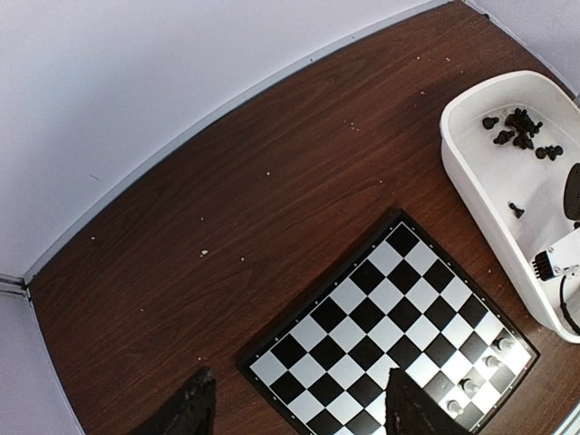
farther target (point (438, 275), point (343, 69)):
Point (343, 69)
farther target (point (461, 24), point (478, 399)):
Point (461, 24)
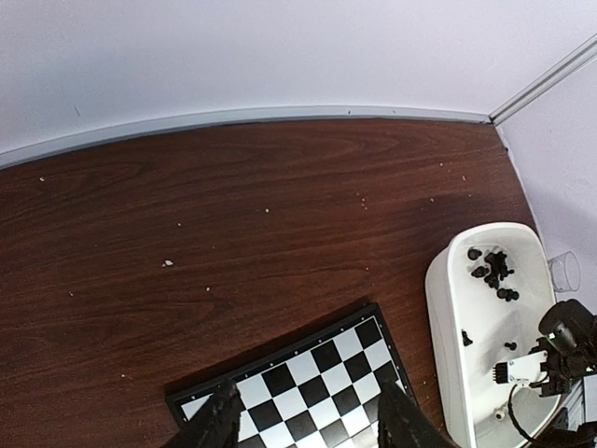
farther target (point (119, 337), point (204, 194)):
Point (204, 194)
farther target (point (121, 87), point (226, 157)):
Point (226, 157)
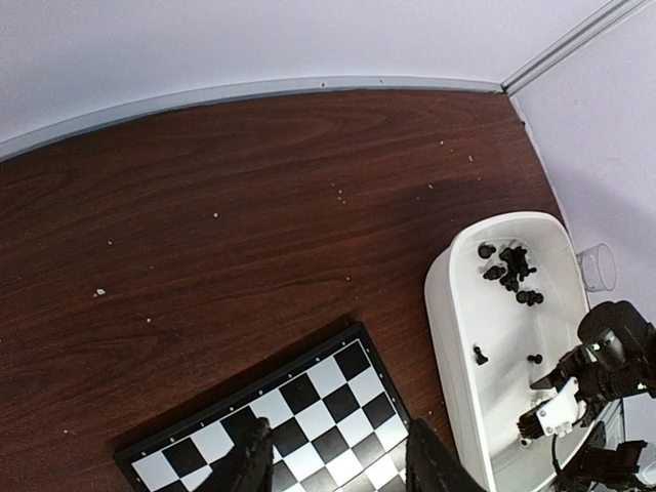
farther target (point (367, 92), point (309, 241)):
Point (367, 92)
farther target (point (491, 191), point (205, 260)):
Point (491, 191)
